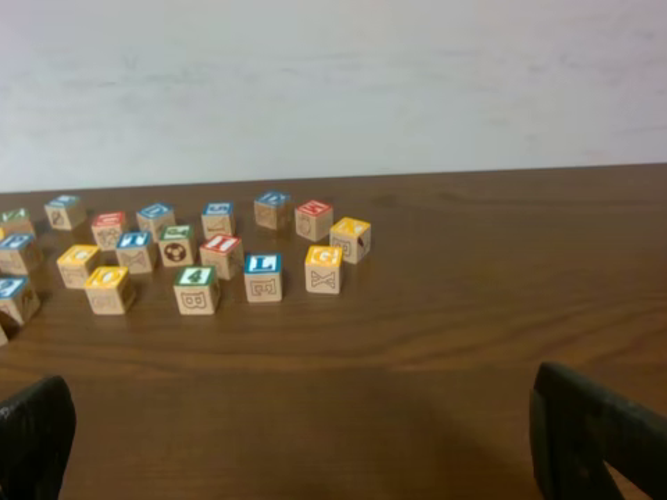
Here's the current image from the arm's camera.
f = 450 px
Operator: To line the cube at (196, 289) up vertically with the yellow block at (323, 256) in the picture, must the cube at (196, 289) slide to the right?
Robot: yes
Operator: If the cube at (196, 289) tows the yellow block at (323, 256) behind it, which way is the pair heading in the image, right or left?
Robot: left
